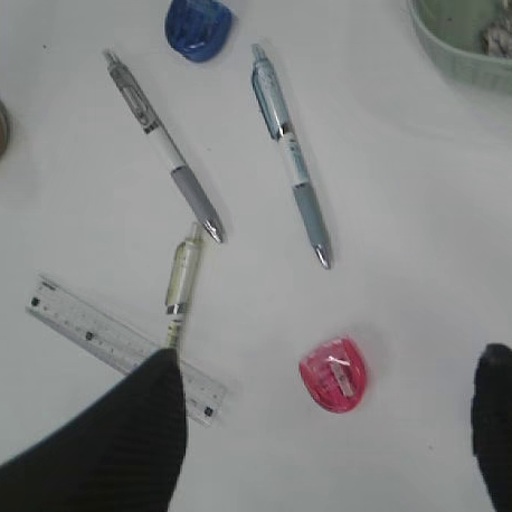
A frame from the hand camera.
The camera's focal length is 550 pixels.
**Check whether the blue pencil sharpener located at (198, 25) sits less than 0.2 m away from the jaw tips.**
no

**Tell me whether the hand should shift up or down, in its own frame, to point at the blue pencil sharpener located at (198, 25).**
up

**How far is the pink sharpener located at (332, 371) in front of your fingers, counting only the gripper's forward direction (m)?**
0.177 m

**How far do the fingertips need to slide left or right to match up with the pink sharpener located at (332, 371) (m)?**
right 0.007 m

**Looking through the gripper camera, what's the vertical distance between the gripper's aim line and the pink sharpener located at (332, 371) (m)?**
down 0.137 m

